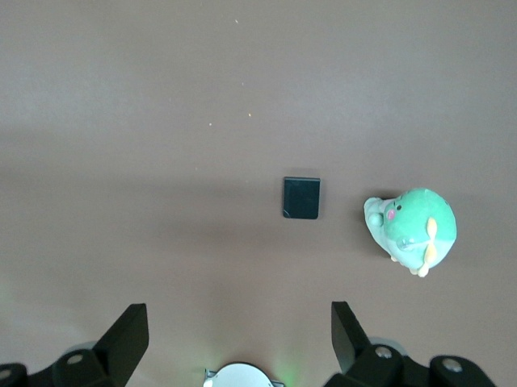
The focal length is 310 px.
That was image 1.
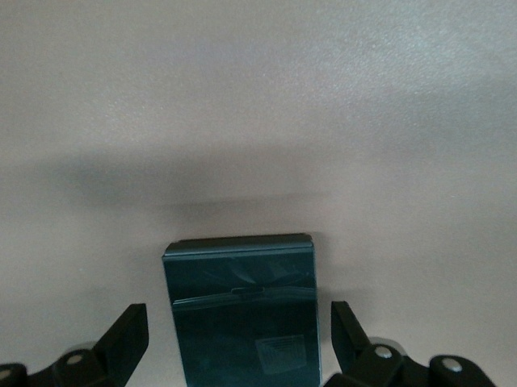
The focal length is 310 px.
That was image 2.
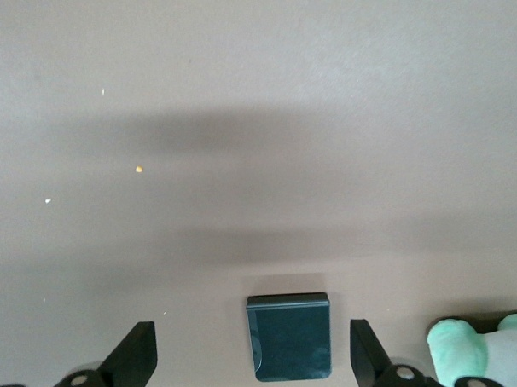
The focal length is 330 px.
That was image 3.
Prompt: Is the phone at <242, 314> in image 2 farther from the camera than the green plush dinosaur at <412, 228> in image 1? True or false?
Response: false

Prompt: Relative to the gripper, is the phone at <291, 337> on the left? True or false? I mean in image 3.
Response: false

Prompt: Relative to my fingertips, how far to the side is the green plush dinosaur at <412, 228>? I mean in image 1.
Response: right by 23.4 cm

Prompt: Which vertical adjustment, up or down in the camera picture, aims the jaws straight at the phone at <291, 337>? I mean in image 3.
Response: down

